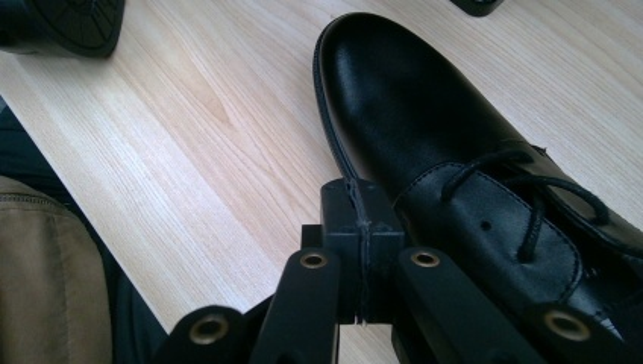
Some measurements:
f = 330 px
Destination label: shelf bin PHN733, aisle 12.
In this picture, how far from the camera is the upright shoe seen at <423, 129>? I need it in mm. roughly 152 mm
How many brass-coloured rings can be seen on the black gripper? Four rings
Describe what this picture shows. A black gripper is at the edge of a black lace-up shoe on a pale wood-grain table, with brown and dark fabric at the lower left.
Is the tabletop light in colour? Yes, it is
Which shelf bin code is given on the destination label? The shelf bin code is PHN733.
